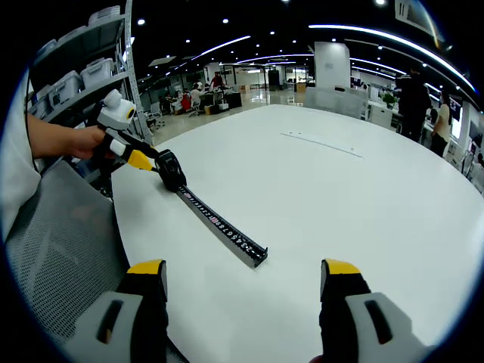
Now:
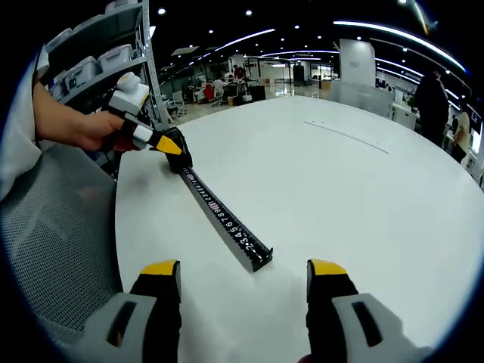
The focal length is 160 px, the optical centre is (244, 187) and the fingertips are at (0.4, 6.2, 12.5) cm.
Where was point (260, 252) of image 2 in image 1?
[258, 251]
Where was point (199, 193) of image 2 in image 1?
[199, 210]
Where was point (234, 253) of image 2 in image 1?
[236, 254]
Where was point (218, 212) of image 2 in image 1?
[219, 224]
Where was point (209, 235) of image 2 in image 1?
[212, 244]
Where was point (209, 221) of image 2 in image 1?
[211, 233]
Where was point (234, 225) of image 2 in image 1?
[234, 234]
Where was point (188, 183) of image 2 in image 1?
[187, 201]
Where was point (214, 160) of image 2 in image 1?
[204, 174]
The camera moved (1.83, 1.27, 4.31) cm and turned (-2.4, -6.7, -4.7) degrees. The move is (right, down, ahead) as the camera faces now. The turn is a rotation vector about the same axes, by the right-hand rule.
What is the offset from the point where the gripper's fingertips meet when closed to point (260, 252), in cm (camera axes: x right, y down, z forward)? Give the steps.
In image 1: (258, 251)
Lens distortion: too large to triangulate
Estimated depth ≈ 14.5 cm
Right of the camera ≈ 1.5 cm
Down from the camera ≈ 6.2 cm
From the fingertips = (right, down, depth) - fingertips = (1.5, 6.2, 14.5) - (0.4, 6.2, 12.5) = (1.1, 0.0, 2.0) cm
If I closed now, would that point be between the fingertips? no
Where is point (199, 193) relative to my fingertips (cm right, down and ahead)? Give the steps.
In image 1: (199, 210)
Lens distortion: small
Corrected for the turn = (199, 210) rotated by (2.4, 6.7, 4.7) degrees = (217, 200)
Shift in x = 217 - 199 = 18 px
Pixels from centre = 217 - 244 = -27 px
Depth = (focal length × move right - pixels from centre × move ahead) / shift = (160 × 1.83 - (-27) × 4.31) / 18 = (292.8 - (-116.37)) / 18 = 409.17 / 18 = 22.7 cm
Right of the camera ≈ -6.7 cm
Down from the camera ≈ 0.9 cm
From the fingertips = (right, down, depth) - fingertips = (-6.7, 0.9, 22.7) - (0.4, 6.2, 12.5) = (-7.1, -5.3, 10.2) cm
If I closed now, would that point be between the fingertips? no
